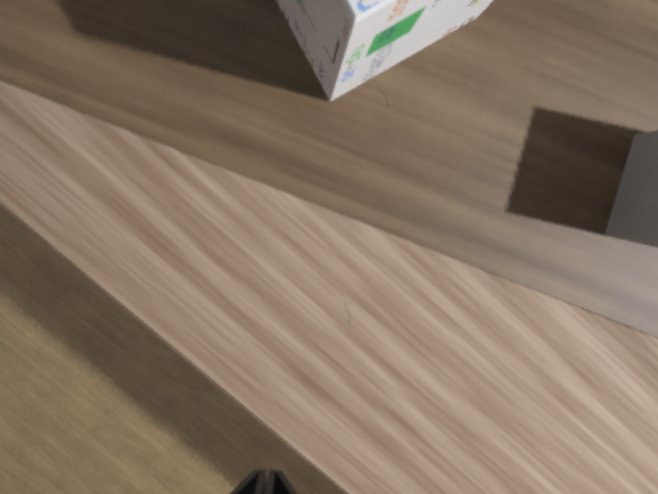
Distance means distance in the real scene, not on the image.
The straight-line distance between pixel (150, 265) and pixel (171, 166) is 3.8 cm.
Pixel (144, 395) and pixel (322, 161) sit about 81.2 cm from each other.
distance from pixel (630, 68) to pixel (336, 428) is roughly 16.7 cm
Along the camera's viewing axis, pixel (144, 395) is 83.7 cm out.
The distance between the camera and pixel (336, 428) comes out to 18.0 cm.
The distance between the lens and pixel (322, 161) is 16.7 cm.
